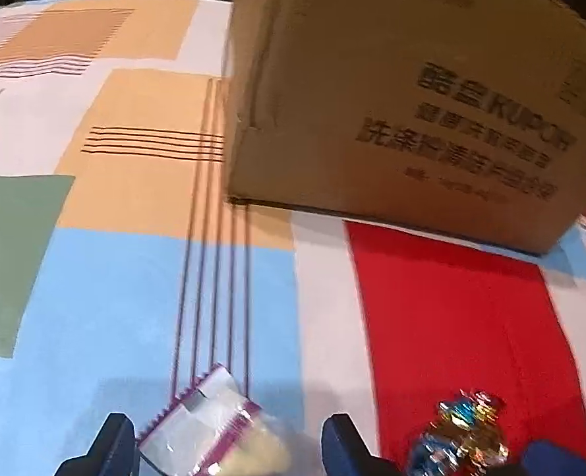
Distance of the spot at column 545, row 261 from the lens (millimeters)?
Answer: 264 millimetres
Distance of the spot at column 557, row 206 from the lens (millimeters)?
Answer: 219 millimetres
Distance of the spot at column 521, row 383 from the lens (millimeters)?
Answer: 180 millimetres
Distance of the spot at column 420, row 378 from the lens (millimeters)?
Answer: 164 millimetres
